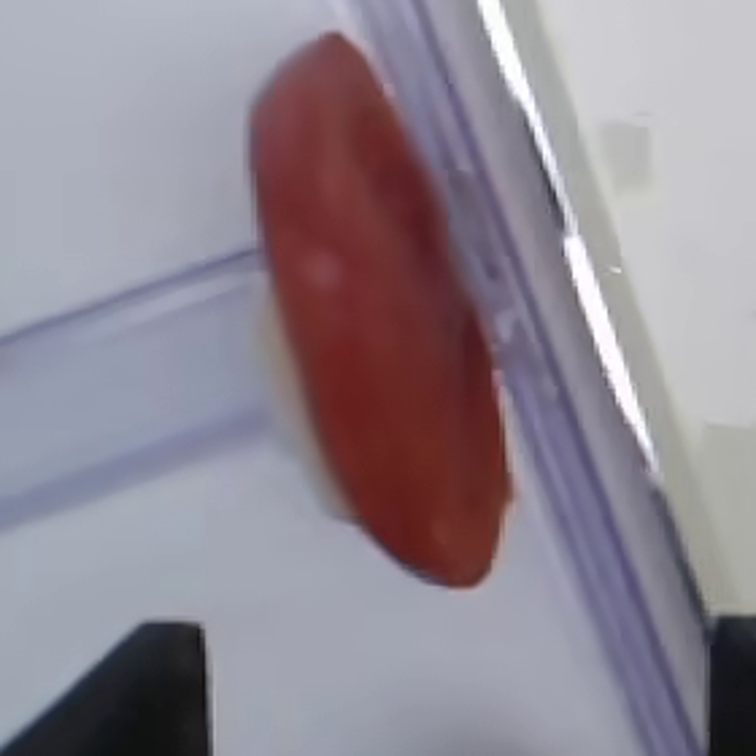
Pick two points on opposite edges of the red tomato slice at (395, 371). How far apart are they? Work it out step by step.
Actual span: about 7.9 cm
Endpoints: (291, 58), (466, 584)
Span in pixels = sqrt((466 - 291)^2 + (584 - 58)^2) = 554 px
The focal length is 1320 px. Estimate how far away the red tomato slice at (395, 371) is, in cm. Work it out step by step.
Depth = focal length * actual span / span in pixels = 1320 * 7.9 / 554 = 18.8 cm
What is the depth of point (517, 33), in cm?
22.4
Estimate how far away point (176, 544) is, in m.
0.258
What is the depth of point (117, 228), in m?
0.236
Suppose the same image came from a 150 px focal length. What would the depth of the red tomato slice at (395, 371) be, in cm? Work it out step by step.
Depth = focal length * actual span / span in pixels = 150 * 7.9 / 554 = 2.1 cm
